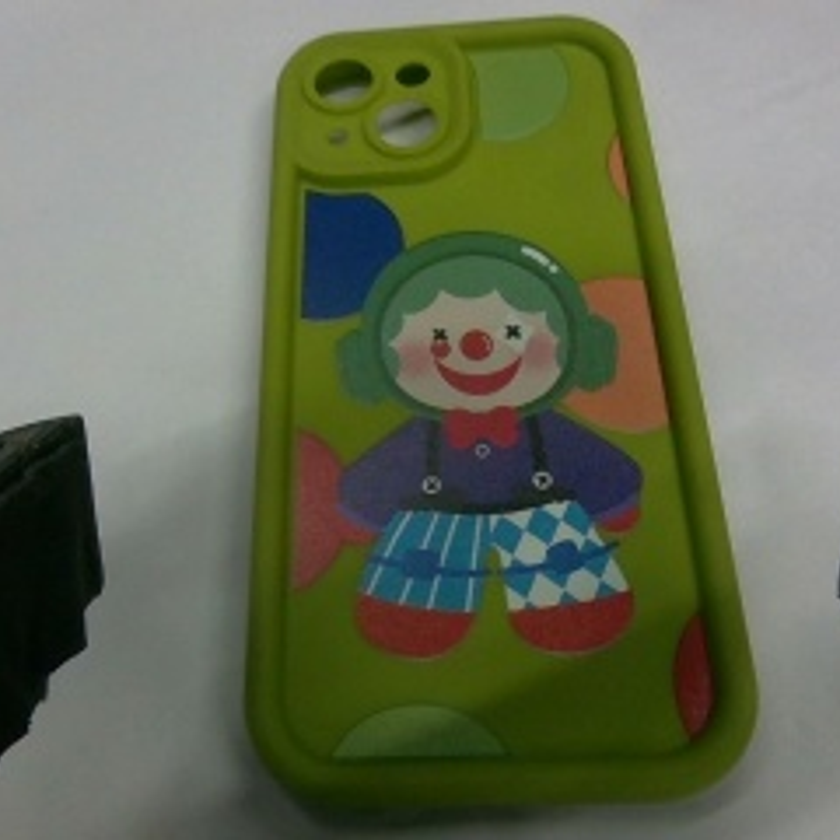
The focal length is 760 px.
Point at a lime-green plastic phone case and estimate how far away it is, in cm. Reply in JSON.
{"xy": [498, 645], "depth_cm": 11.6}
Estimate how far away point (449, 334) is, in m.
0.138
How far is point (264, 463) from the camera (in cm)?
13.0
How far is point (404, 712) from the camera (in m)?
0.114
